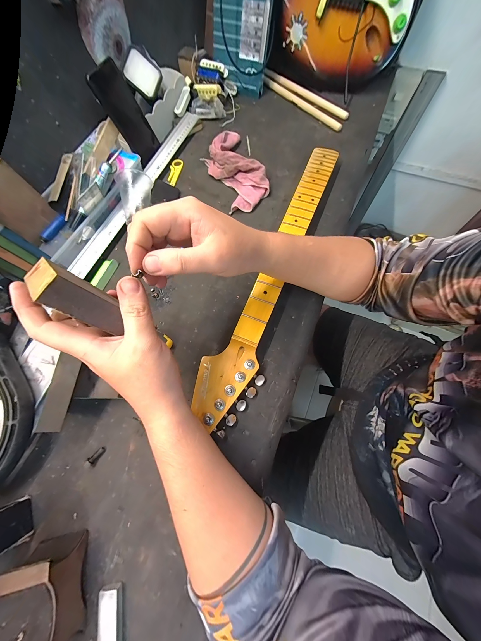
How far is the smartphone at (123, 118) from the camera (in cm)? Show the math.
Edge pixels: (96, 67), (154, 154)
True size across the line of sight ≈ 21.6 cm
Size in pixels = sqrt((154 - 96)^2 + (154 - 67)^2) = 105 px
Focal length ≈ 210 px
Distance from the camera = focal length * true size / size in pixels = 210 * 21.6 / 105 = 43.2 cm
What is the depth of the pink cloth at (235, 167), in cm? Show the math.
Edge pixels: (217, 135), (255, 207)
True size across the line of sight ≈ 18.1 cm
Size in pixels = sqrt((255 - 217)^2 + (207 - 135)^2) = 81 px
Distance from the camera = focal length * true size / size in pixels = 210 * 18.1 / 81 = 46.9 cm
